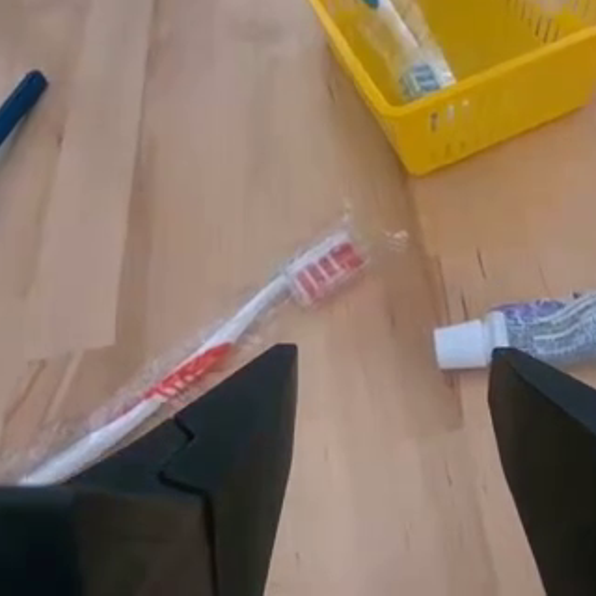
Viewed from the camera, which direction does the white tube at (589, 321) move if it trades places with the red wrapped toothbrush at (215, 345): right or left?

left

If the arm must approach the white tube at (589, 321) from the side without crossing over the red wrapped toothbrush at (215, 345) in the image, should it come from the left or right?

right

